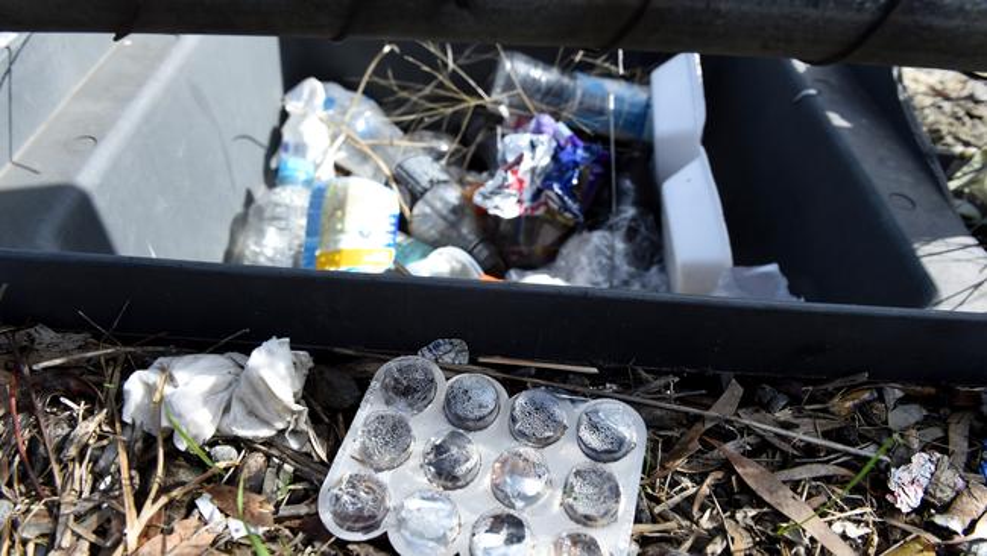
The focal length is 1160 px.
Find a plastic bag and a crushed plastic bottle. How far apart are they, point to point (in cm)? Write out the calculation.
Plastic bag: pixel (609, 252), depth ≈ 111.3 cm
Crushed plastic bottle: pixel (453, 222), depth ≈ 113.3 cm
Difference in the image plane ≈ 15.4 cm
Depth difference = 113.3 − 111.3 = 2.0 cm
Straight-line distance = √(difference in the image plane² + depth difference²) = √(15.4² + 2.0²) = 15.5 cm
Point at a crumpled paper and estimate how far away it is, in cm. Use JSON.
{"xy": [223, 395], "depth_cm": 78.9}
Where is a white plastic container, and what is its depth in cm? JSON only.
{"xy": [688, 178], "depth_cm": 109.2}
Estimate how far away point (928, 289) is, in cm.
91.3
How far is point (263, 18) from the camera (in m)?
0.661
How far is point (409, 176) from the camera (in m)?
1.147
